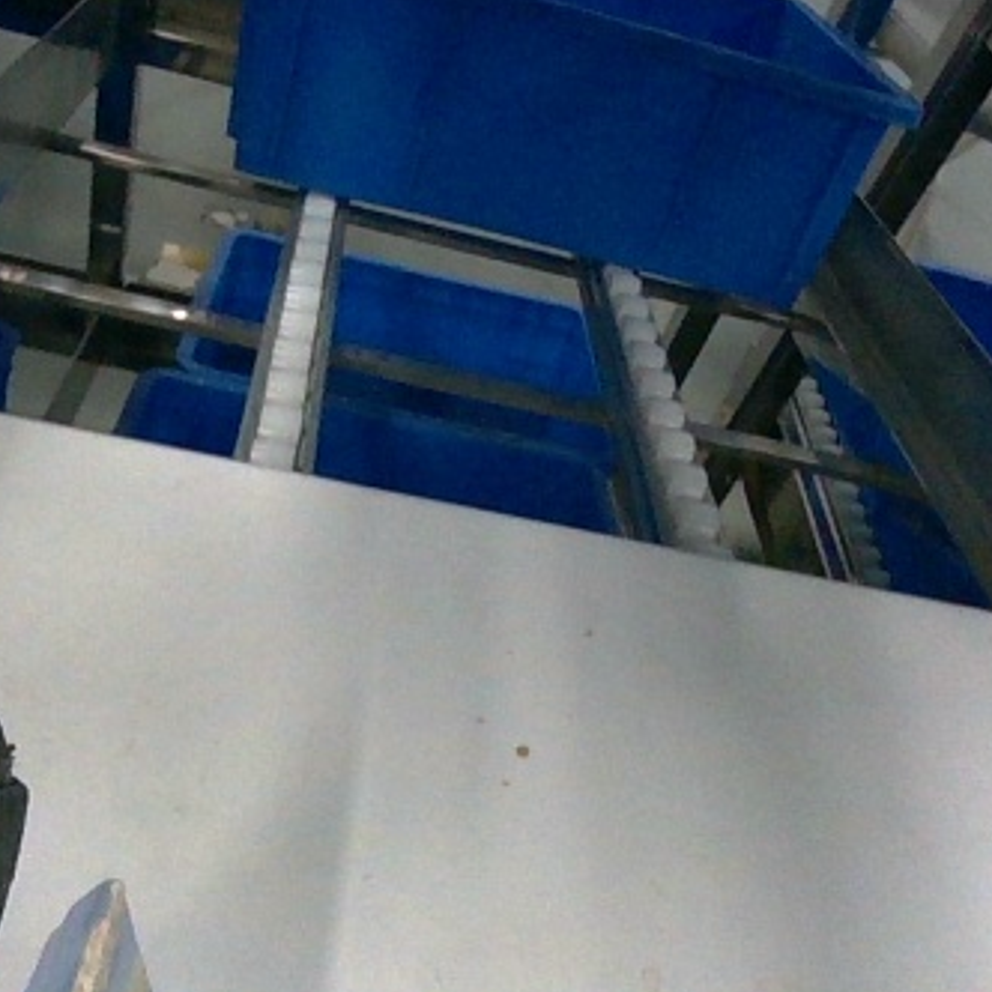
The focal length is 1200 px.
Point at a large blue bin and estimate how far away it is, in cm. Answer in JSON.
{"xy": [455, 61], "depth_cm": 78.4}
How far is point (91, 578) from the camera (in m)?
0.428
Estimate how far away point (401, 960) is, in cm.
36.0
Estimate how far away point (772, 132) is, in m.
0.816
